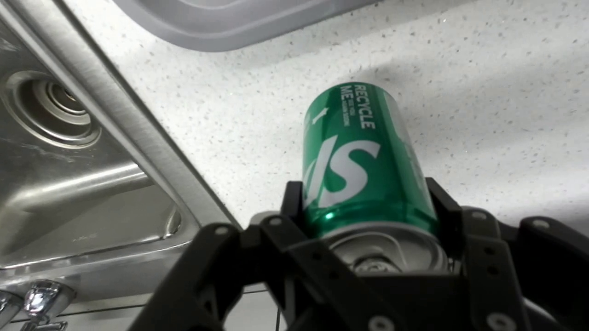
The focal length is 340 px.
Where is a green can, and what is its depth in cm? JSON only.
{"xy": [365, 194], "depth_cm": 12.9}
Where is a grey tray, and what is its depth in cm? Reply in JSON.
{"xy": [209, 25], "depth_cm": 19.6}
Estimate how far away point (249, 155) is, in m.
0.279
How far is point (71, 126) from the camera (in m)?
0.459
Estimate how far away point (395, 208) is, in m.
0.124
